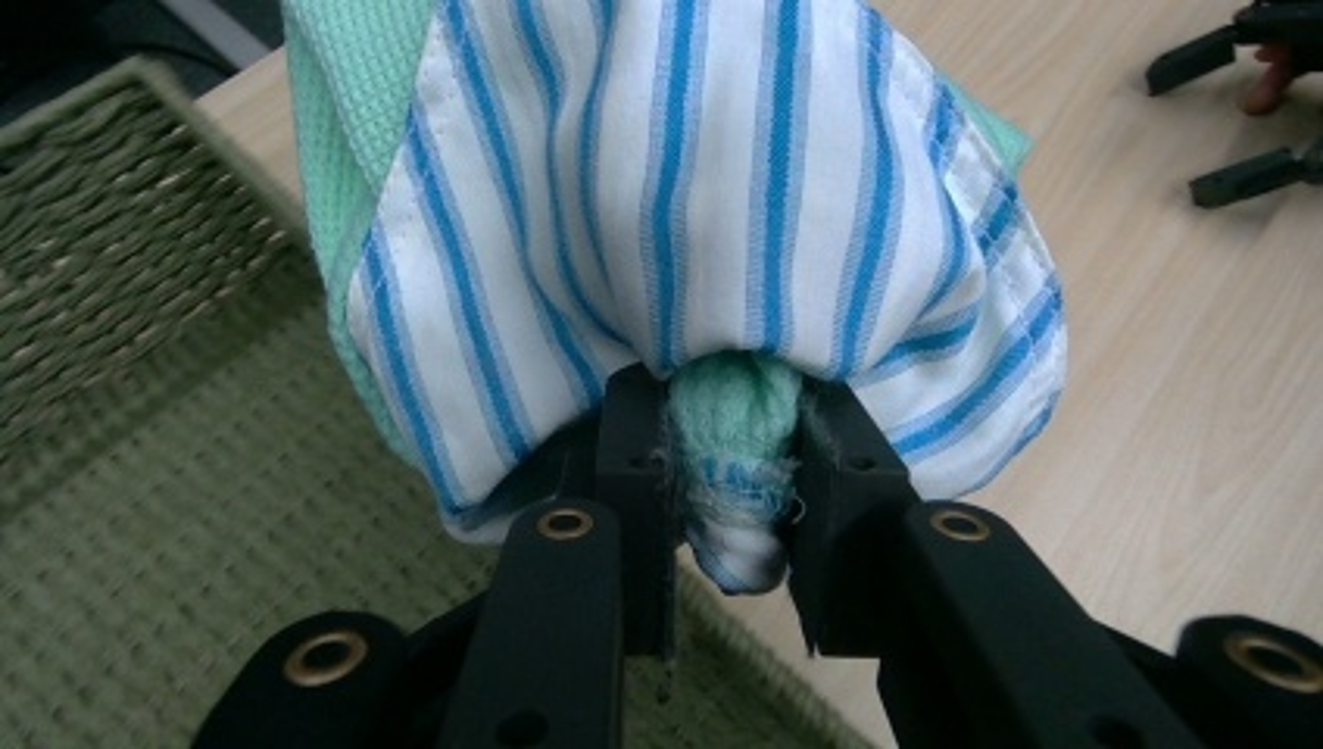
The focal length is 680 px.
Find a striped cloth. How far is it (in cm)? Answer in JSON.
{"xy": [697, 179], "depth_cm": 8.4}
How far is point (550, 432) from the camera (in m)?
0.103
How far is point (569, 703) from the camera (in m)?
0.049
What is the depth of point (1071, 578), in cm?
28.3
